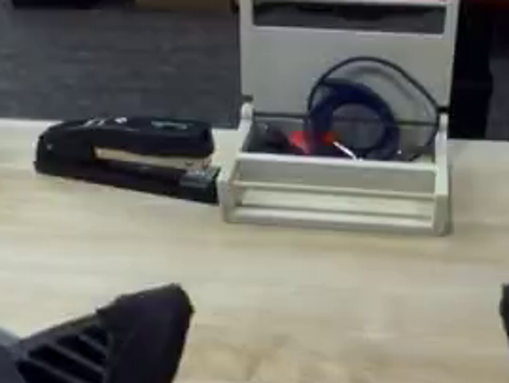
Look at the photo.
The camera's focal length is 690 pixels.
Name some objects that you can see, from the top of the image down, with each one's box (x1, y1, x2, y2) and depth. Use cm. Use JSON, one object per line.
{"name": "dark blue cable", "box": [307, 57, 439, 159], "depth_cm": 60.2}
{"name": "black stapler", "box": [34, 118, 219, 205], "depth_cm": 59.3}

